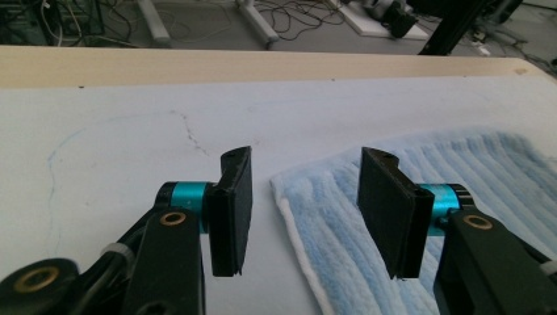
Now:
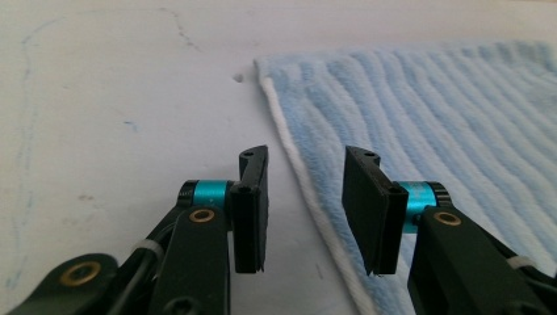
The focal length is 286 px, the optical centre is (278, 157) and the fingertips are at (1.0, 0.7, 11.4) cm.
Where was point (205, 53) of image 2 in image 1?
[211, 156]
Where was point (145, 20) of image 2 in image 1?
[156, 124]
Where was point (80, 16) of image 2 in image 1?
[99, 125]
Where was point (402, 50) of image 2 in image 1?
[399, 146]
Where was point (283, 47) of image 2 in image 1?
[282, 145]
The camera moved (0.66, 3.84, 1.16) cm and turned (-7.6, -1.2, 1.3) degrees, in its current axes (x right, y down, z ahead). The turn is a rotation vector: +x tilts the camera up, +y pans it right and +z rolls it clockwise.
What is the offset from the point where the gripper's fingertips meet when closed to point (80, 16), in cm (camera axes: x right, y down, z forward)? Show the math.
Match in image 1: (99, 125)
Lens distortion: small
Without the rotation = (99, 125) rotated by (7.6, 1.2, -1.3) degrees = (102, 91)
Disparity in y = 91 - 16 = 75 px
Pixels from centre = 91 - 157 = -66 px
Depth = (focal length * move down - pixels from centre * move ahead) / disparity = (286 * 3.84 - (-66) * 1.16) / 75 = (1098.24 - (-76.56)) / 75 = 1174.8 / 75 = 15.7 cm
Right of the camera = (x - centre x) * depth / focal length = (80 - 278) * 15.7 / 286 = -10.9 cm
Down from the camera = (y - centre y) * depth / focal length = (16 - 157) * 15.7 / 286 = -7.7 cm
From the fingertips = (right, down, depth) - fingertips = (-10.9, -7.7, 15.7) - (1.0, 0.7, 11.4) = (-11.9, -8.4, 4.3) cm
Would closing now pinch that exact spot? no
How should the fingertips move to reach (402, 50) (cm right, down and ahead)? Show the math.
Match in image 1: (399, 146)
Lens distortion: small
Without the rotation = (399, 146) rotated by (7.6, 1.2, -1.3) degrees = (407, 104)
Disparity in y = 104 - 50 = 54 px
Pixels from centre = 104 - 157 = -53 px
Depth = (focal length * move down - pixels from centre * move ahead) / disparity = (286 * 3.84 - (-53) * 1.16) / 54 = (1098.24 - (-61.48)) / 54 = 1159.72 / 54 = 21.5 cm
Right of the camera = (x - centre x) * depth / focal length = (402 - 278) * 21.5 / 286 = 9.3 cm
Down from the camera = (y - centre y) * depth / focal length = (50 - 157) * 21.5 / 286 = -8.0 cm
From the fingertips = (right, down, depth) - fingertips = (9.3, -8.0, 21.5) - (1.0, 0.7, 11.4) = (8.3, -8.7, 10.1) cm
Would closing now pinch that exact spot? no
